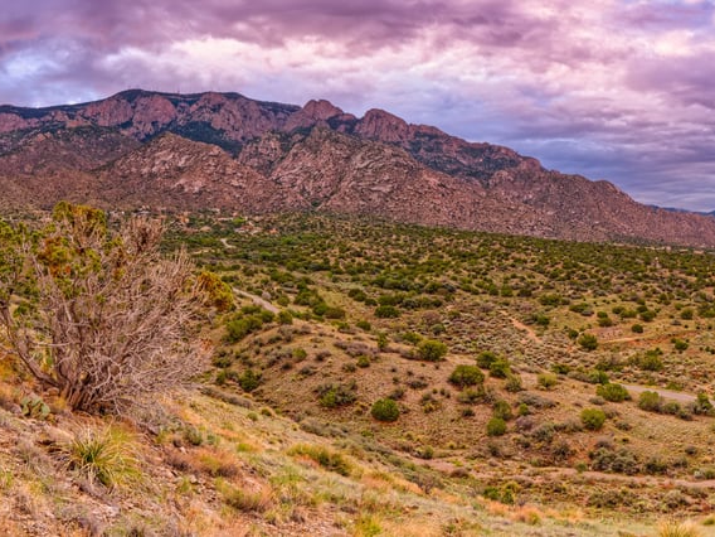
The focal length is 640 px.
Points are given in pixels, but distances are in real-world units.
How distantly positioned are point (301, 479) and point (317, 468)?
108 inches

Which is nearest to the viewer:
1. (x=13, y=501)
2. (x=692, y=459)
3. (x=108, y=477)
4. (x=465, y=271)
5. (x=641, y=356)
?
(x=13, y=501)

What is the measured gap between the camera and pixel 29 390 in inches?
412

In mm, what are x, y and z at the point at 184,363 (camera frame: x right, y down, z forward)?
(-2704, 1549, 11027)

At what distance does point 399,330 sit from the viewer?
4595cm

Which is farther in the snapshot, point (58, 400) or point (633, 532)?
point (633, 532)

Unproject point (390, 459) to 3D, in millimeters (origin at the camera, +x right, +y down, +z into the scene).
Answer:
(1214, 6192, 20831)

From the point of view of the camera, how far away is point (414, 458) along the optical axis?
2310cm

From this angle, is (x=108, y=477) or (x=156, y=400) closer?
(x=108, y=477)

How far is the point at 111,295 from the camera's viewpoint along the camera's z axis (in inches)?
419

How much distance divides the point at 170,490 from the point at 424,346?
25.4 metres

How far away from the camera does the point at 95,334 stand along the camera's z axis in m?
10.6

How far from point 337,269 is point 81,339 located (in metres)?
54.1

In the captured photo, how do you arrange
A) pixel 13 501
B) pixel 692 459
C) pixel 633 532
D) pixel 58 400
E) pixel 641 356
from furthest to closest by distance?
pixel 641 356
pixel 692 459
pixel 633 532
pixel 58 400
pixel 13 501

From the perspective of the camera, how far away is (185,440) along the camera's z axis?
1127 cm

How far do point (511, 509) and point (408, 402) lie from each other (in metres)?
13.3

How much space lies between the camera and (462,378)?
97.0ft

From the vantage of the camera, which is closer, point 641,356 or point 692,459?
point 692,459

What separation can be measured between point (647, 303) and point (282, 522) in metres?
48.0

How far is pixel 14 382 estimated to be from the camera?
34.9 ft

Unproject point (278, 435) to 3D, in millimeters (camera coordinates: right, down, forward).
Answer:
(-2120, 4848, 19203)

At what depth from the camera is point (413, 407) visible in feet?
92.0

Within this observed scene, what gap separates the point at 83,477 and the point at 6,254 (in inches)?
182
